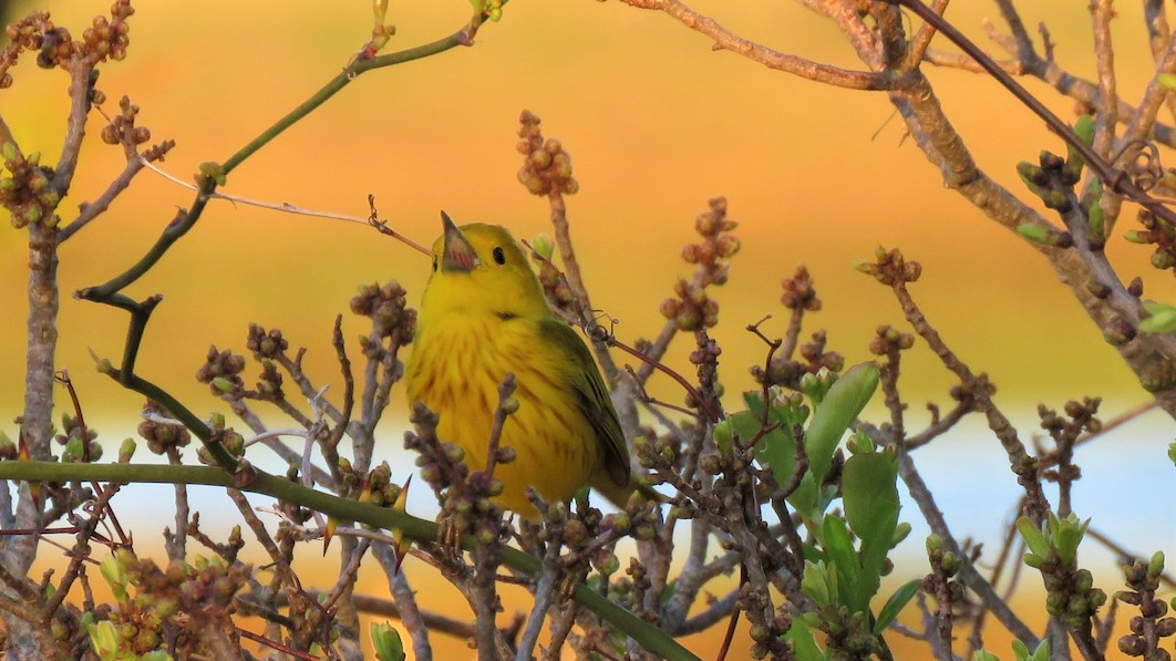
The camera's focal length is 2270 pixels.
| camera depth of the reddish brown bud cluster located at (x=705, y=270) | 74 centimetres |
| true length of the green leaf located at (x=872, y=509) | 4 centimetres |
| the green leaf located at (x=872, y=509) distance from viewpoint | 57 centimetres |
